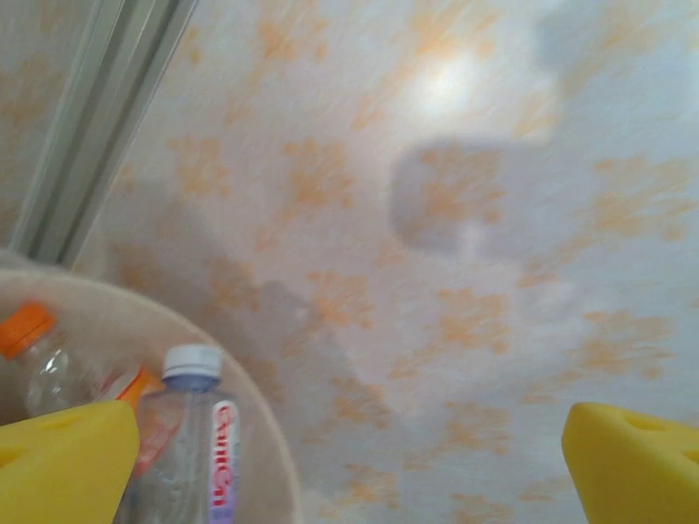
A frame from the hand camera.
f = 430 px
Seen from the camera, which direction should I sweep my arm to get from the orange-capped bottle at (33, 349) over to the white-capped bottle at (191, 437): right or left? Right
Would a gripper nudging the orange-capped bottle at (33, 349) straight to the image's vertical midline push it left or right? Right
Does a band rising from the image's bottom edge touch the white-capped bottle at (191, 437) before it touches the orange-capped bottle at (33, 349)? Yes
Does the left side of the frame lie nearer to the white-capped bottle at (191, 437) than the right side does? Yes
